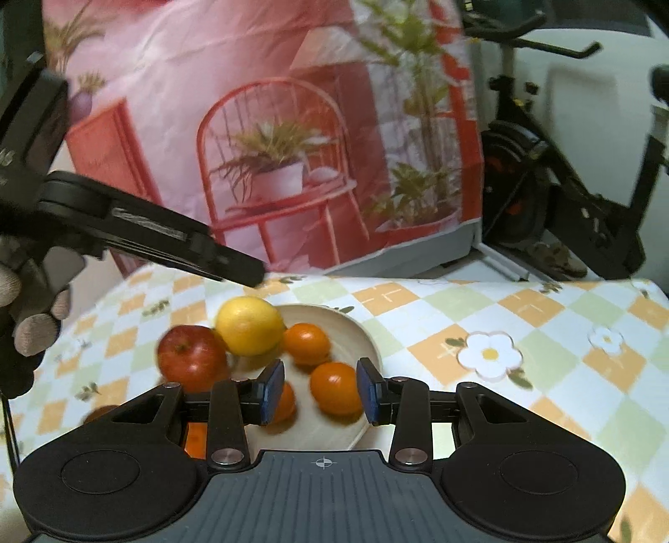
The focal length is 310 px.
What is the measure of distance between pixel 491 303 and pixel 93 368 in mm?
478

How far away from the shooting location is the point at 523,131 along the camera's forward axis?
774 millimetres

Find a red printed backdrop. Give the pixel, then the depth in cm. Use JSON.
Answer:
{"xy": [271, 145], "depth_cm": 74.4}

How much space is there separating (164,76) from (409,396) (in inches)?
33.39

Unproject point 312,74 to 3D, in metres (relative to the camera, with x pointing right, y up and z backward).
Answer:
(-0.018, 0.572, -0.675)

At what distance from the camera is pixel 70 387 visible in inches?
11.76

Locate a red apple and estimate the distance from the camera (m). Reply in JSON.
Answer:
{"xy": [190, 359], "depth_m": 0.220}

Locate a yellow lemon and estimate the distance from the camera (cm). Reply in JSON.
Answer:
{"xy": [251, 323], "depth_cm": 25.8}

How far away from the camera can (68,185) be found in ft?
0.30

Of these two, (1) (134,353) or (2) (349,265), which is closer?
(1) (134,353)

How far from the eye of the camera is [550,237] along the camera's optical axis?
0.93m

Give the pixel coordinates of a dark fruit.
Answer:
(98, 414)

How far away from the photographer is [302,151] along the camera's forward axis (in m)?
0.78

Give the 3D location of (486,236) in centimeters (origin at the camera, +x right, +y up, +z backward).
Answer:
(67.7, 22.9, -112.7)

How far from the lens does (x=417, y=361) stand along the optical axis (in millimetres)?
240

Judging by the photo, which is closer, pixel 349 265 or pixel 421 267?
pixel 349 265

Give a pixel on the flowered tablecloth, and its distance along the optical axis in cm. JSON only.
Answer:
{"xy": [522, 334], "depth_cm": 22.8}

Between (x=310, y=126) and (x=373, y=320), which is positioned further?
(x=310, y=126)

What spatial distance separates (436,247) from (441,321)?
0.88 metres

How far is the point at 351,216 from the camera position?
0.91m

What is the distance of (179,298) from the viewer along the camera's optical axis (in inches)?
16.95

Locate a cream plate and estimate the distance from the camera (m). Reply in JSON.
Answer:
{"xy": [367, 338], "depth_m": 0.237}

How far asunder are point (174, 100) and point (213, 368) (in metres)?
0.71
